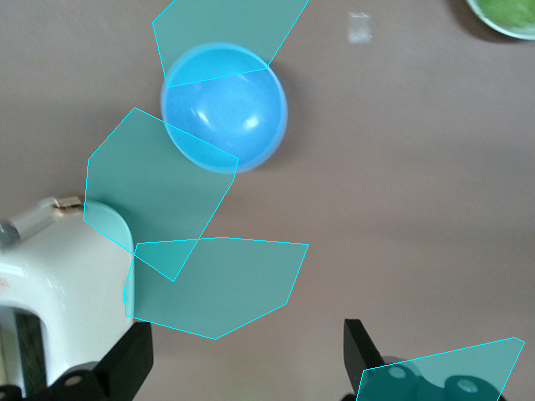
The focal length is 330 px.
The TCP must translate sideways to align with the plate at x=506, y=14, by 257 mm to the right.
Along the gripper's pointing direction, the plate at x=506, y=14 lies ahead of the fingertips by 196 mm.
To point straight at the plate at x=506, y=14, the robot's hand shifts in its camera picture up.
